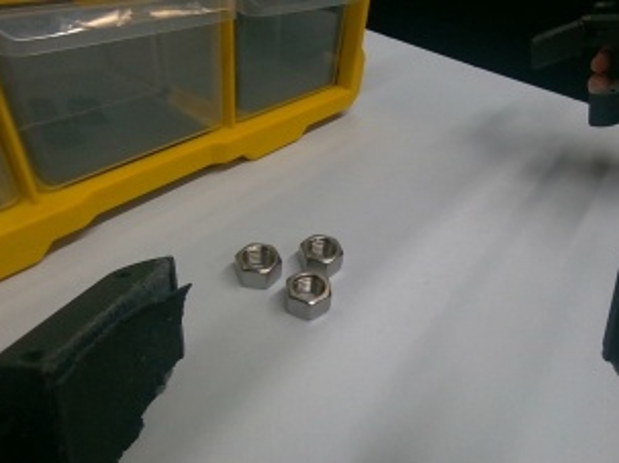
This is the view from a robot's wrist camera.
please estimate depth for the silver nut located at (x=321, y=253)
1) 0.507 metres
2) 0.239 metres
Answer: 2)
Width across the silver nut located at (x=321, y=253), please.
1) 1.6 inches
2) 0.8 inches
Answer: 2)
